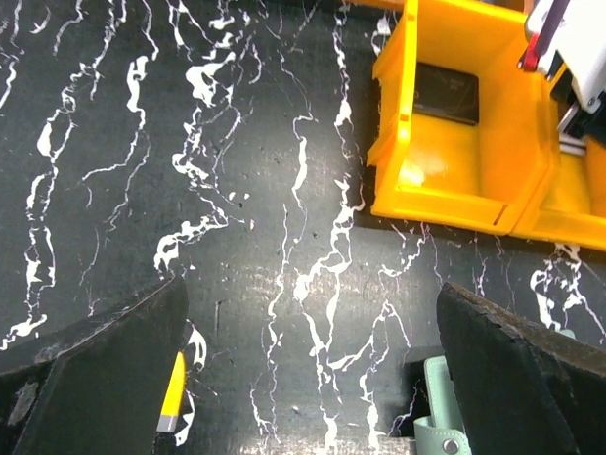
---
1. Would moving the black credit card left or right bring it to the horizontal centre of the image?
Left.
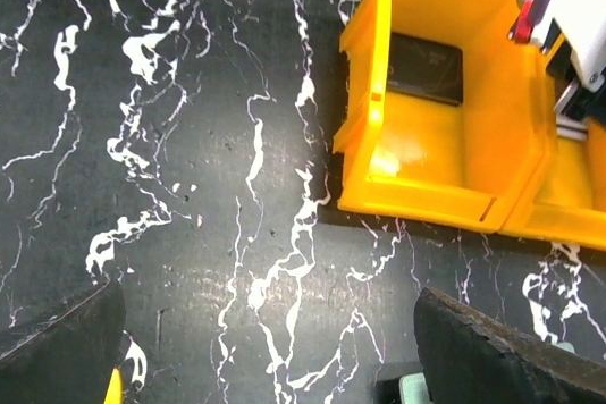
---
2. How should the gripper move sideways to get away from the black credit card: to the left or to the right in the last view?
Left.
